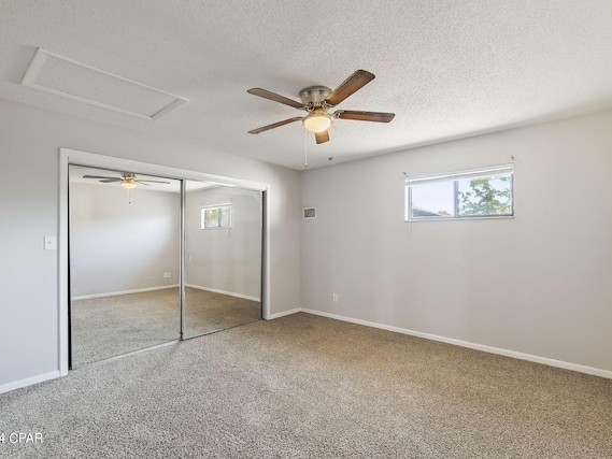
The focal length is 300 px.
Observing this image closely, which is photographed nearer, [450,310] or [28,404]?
[28,404]

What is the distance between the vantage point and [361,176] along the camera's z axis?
443 centimetres

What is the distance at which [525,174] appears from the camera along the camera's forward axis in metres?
3.09

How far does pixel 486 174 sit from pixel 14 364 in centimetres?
484

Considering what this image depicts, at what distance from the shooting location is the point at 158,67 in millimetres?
2055

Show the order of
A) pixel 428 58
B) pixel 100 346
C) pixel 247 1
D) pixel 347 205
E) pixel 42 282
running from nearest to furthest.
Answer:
pixel 247 1 < pixel 428 58 < pixel 42 282 < pixel 100 346 < pixel 347 205

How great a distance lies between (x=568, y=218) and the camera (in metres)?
2.86

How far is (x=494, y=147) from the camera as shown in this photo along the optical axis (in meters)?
3.29

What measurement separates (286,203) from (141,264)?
7.46 feet

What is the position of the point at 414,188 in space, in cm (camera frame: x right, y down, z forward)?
(143, -54, 398)

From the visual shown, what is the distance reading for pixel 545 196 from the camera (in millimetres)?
2972

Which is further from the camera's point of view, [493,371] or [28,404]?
[493,371]

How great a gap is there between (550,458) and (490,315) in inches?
68.7

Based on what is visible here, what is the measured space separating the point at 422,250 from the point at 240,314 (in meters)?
2.76

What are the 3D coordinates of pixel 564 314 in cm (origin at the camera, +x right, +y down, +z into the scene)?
(247, 81, 288)

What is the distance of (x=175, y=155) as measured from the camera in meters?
3.62

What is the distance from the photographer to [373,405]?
7.45ft

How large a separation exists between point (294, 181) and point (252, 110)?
244 cm

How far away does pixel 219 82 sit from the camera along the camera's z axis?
7.38 feet

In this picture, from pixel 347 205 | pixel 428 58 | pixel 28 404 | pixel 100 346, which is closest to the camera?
pixel 428 58

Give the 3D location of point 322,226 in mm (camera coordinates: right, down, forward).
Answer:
(262, -53, 4907)

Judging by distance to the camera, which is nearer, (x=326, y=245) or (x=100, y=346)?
(x=100, y=346)

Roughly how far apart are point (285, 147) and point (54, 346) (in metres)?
3.11
